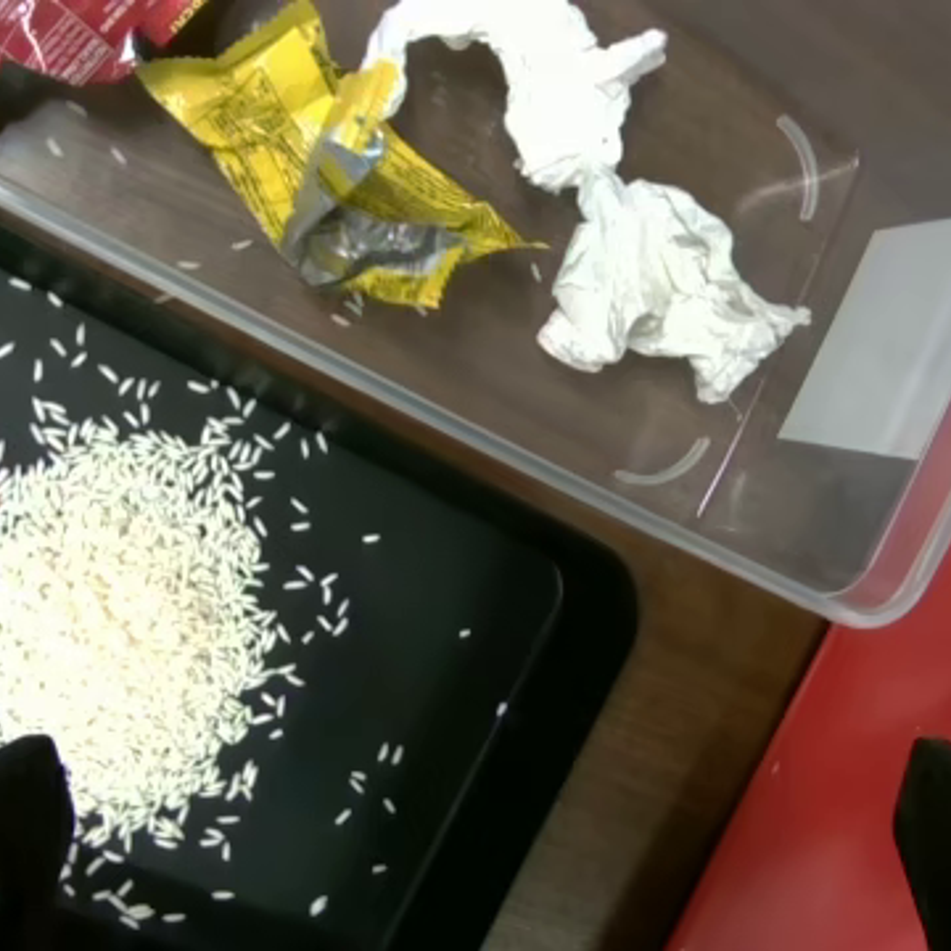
(1) Required end-effector translation to the yellow wrapper at pixel (373, 223)? Don't use digits.
Solution: Three centimetres left, three centimetres up, eighteen centimetres forward.
